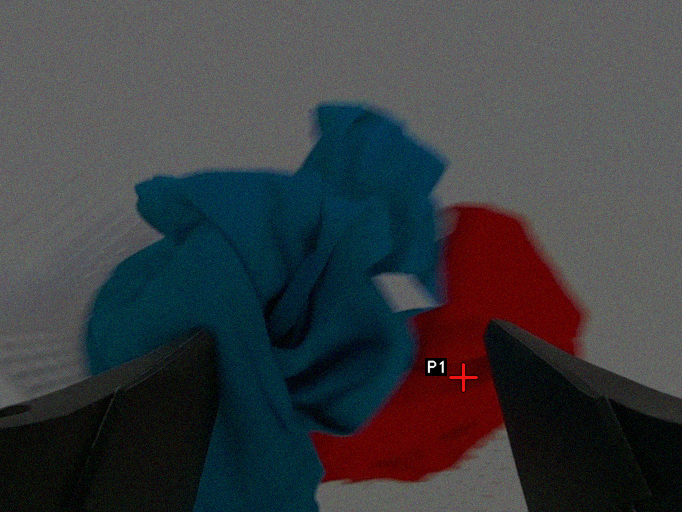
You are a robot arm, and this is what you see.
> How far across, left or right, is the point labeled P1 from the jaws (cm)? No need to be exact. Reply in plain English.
The side offset from the fingertips to the point labeled P1 works out to 7 centimetres right.
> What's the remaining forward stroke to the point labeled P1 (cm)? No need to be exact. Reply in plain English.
The approach-axis offset between the TCP and the point labeled P1 is 5 centimetres.
